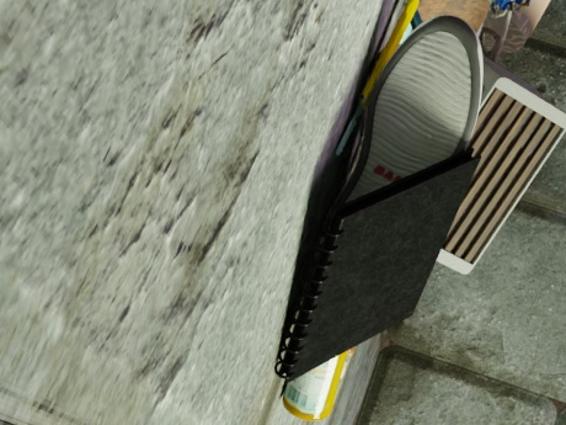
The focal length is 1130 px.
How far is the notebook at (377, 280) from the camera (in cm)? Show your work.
Opposite edges: (468, 151), (279, 376)
Physical span ≈ 26.4 cm
Span in pixels = √((468 − 279)² + (376 − 151)²) = 294 px
Depth = focal length × physical span ÷ span in pixels = 1130 × 26.4 ÷ 294 = 101.5 cm
